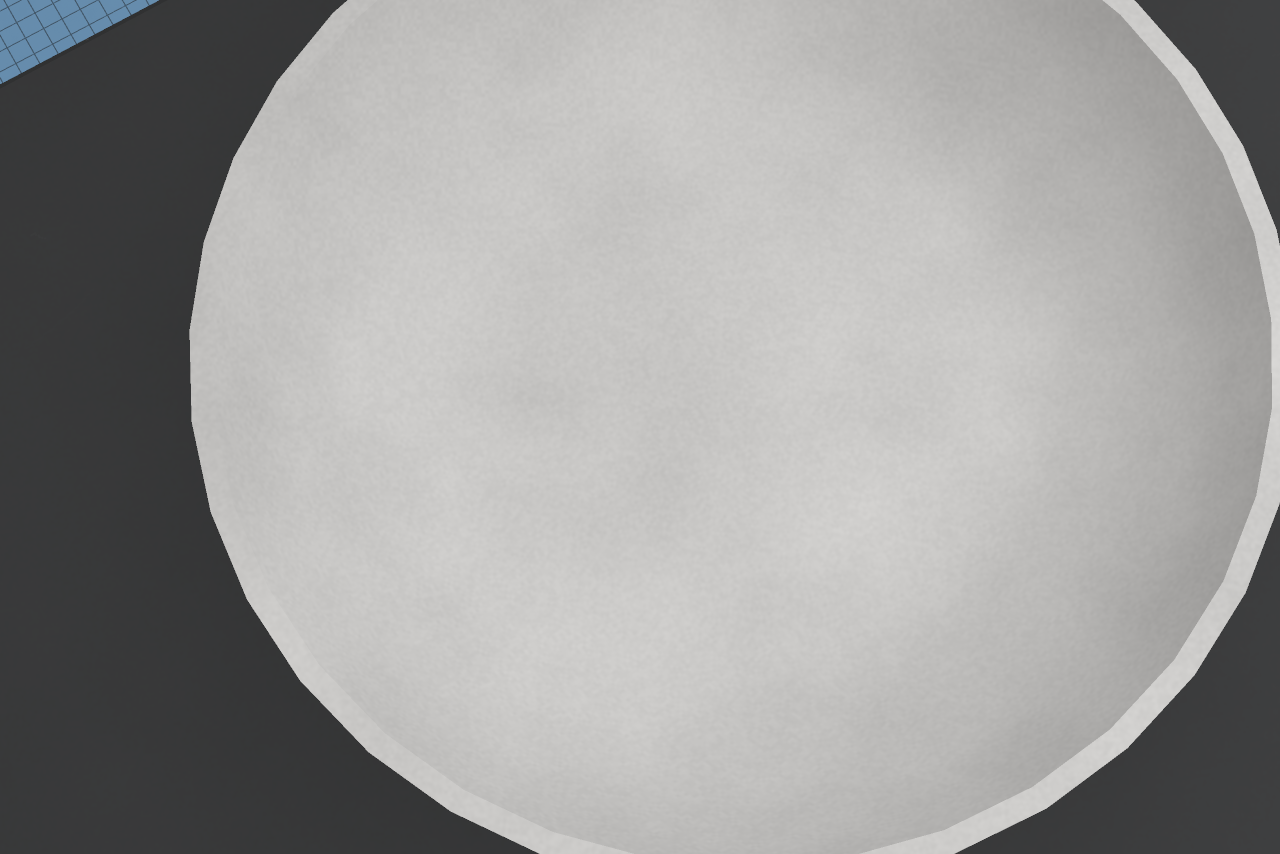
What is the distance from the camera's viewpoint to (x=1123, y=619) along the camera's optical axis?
0.247 meters

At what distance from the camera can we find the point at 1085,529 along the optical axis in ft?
0.847

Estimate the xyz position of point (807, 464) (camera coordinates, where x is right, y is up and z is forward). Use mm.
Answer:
(23, -5, 268)

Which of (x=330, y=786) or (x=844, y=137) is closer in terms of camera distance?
(x=330, y=786)

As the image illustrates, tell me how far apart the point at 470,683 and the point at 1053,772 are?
0.246ft

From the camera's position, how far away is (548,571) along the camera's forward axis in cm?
26.5

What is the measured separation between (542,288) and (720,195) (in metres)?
0.029

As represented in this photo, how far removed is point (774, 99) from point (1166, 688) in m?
0.103

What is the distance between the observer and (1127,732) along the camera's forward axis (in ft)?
0.766

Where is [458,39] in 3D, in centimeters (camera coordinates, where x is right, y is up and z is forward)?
(-2.6, 5.5, 27.4)

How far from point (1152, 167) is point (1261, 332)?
2.9 centimetres

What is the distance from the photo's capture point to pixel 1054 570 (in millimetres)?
257

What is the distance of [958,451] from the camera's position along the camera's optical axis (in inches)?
10.56

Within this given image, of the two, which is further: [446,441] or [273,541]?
[446,441]

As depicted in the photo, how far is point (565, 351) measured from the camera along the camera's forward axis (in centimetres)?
27.4

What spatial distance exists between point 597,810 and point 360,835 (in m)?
0.039

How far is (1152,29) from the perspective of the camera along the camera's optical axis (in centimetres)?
26.1

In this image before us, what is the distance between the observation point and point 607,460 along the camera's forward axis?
0.269 metres

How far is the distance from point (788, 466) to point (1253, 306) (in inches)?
2.58

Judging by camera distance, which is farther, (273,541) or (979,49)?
(979,49)

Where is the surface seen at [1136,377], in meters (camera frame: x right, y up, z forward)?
(0.068, 0.007, 0.262)
